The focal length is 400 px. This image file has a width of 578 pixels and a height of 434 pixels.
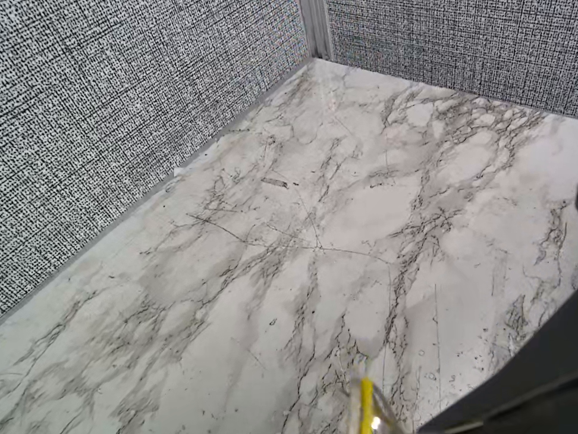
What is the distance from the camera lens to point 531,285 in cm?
37.0

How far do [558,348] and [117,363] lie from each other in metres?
0.43

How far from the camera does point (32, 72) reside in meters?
0.50

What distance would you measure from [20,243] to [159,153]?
0.21m

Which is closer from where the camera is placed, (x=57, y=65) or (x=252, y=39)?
(x=57, y=65)

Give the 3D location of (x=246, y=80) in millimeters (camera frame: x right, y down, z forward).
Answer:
(-67, -220, 725)

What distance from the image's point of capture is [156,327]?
45.0 centimetres

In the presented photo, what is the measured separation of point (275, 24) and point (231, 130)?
213 millimetres

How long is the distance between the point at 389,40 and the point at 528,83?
0.25 metres

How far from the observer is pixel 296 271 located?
454 millimetres

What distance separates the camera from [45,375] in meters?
0.44

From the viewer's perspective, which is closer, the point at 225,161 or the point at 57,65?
the point at 57,65

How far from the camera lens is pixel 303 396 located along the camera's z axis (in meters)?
0.36

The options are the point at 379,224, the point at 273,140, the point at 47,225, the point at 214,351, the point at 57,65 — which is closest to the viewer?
the point at 214,351

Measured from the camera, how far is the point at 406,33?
68.7 cm

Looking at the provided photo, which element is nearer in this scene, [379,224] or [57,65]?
[379,224]

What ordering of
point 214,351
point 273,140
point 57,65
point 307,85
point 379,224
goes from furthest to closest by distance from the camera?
point 307,85 > point 273,140 > point 57,65 > point 379,224 > point 214,351

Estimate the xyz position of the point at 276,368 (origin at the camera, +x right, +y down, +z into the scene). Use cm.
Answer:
(-0.9, 13.7, 38.4)

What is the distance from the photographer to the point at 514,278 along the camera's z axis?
0.38 metres

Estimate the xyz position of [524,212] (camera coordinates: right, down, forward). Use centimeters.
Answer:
(27.5, -0.5, 42.9)

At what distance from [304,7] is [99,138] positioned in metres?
0.44

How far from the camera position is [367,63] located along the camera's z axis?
0.78 m

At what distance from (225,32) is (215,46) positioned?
2.7 cm
